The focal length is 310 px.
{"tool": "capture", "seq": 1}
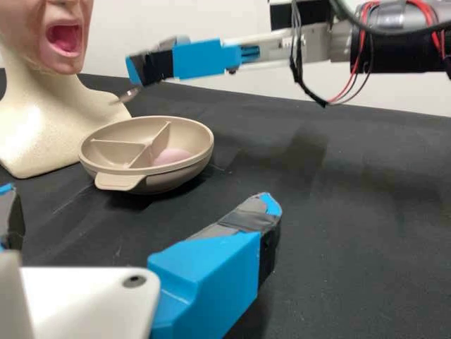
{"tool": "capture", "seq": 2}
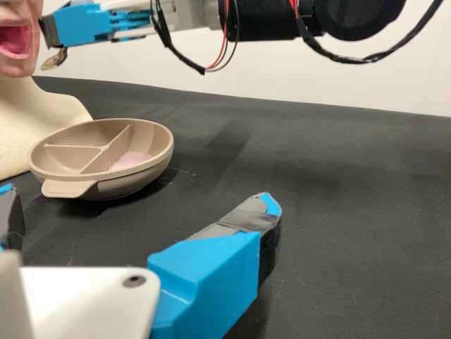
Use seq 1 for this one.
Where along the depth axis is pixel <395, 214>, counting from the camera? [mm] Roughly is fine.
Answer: 324
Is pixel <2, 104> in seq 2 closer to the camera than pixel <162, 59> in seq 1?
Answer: No.
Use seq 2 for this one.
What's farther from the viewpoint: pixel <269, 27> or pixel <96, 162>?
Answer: pixel <96, 162>
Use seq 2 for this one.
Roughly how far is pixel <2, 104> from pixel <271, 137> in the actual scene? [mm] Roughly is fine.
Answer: 380
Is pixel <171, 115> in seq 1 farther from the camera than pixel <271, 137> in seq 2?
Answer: Yes.
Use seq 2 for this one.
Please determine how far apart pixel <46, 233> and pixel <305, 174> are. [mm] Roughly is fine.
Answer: 292
